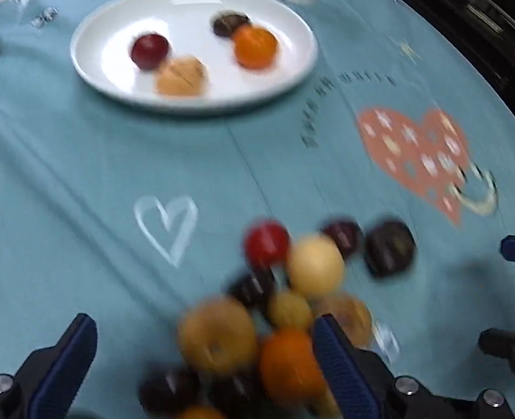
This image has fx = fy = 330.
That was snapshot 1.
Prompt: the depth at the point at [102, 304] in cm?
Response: 18.9 cm

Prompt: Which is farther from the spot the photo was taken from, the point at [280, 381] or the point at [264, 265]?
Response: The point at [264, 265]

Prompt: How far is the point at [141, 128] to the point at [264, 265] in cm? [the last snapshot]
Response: 15.6 cm

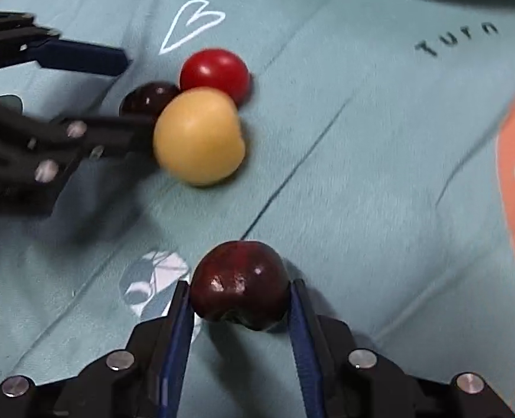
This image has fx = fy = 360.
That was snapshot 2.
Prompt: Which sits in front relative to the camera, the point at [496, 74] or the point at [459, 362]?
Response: The point at [459, 362]

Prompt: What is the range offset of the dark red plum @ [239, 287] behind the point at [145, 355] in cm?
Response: 2.9 cm

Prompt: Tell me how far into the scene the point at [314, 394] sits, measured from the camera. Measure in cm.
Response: 6.8 cm

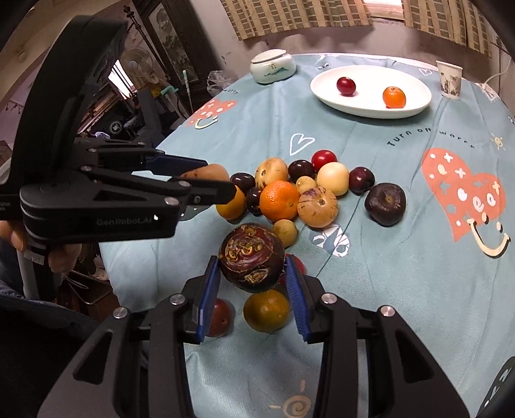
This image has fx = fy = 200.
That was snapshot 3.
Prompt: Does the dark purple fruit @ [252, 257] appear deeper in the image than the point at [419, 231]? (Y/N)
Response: N

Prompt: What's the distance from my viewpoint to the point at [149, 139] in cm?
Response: 175.3 cm

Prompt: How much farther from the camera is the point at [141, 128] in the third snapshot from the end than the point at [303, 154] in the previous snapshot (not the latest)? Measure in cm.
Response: 11.4 cm

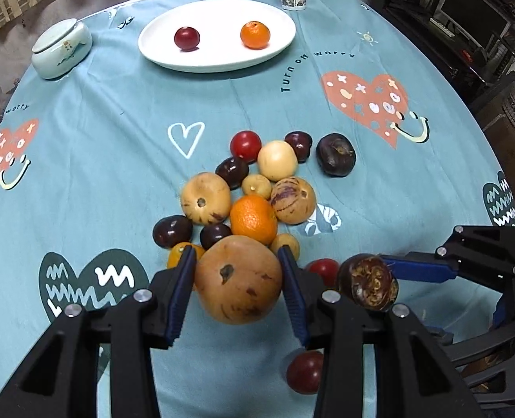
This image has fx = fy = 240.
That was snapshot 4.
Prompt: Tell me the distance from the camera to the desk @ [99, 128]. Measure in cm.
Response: 24.5 cm

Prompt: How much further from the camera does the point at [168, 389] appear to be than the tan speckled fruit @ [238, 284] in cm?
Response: 6.2 cm

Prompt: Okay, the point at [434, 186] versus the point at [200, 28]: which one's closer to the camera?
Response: The point at [434, 186]

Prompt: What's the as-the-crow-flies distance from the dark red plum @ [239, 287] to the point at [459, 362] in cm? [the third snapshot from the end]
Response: 8.3 cm

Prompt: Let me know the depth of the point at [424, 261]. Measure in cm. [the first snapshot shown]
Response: 24.6 cm

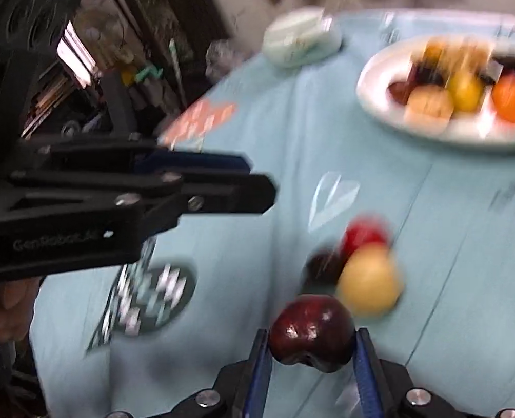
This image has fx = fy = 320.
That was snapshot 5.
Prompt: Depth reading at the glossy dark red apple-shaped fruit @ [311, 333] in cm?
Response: 9.9 cm

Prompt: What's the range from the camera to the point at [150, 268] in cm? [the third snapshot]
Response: 24.9 cm

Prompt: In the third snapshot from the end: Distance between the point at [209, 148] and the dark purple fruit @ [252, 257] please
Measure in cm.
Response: 31.9 cm

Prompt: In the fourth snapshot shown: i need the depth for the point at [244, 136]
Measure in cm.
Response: 22.6 cm

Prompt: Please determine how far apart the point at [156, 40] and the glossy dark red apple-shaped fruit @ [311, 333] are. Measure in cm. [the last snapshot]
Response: 199.3 cm

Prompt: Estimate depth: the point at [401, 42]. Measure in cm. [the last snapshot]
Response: 42.8 cm

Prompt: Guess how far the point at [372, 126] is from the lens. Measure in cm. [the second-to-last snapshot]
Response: 27.2 cm

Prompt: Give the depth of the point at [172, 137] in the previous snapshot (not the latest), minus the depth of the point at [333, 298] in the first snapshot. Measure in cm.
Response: 5.0 cm

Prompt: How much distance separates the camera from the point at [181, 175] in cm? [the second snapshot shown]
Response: 14.4 cm

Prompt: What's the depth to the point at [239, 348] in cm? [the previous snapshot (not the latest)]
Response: 18.0 cm

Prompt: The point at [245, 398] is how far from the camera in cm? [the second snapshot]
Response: 11.9 cm

